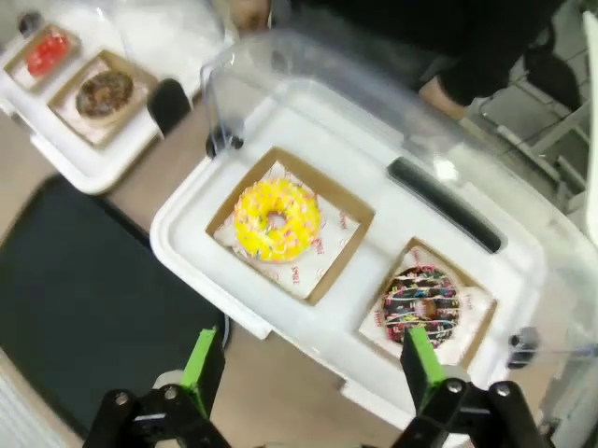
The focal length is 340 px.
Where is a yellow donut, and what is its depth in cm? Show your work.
Location: (277, 196)
Edges: (234, 220), (319, 220)
Span in the image = 319 - 234 = 85 px
Real span ≈ 8.8 cm
Depth = focal length · real span / span in the image = 340 · 8.8 / 85 = 35.2 cm
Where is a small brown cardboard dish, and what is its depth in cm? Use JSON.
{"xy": [324, 187], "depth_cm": 38.1}
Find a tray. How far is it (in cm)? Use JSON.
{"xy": [98, 135], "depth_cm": 38.7}
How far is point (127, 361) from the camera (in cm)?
33.6
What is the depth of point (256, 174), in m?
0.379
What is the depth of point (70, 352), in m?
0.331
